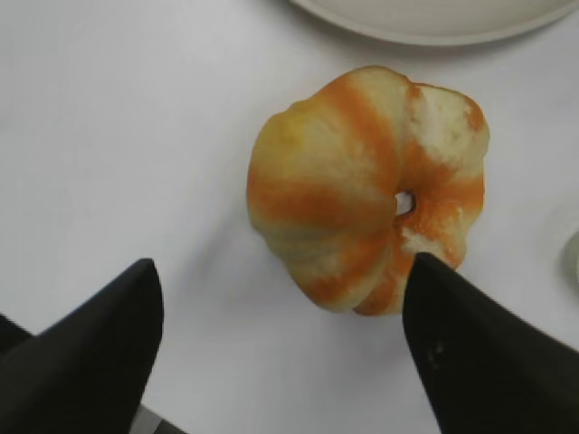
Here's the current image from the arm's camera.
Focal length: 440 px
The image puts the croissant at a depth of 13 cm.
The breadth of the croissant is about 8 cm.
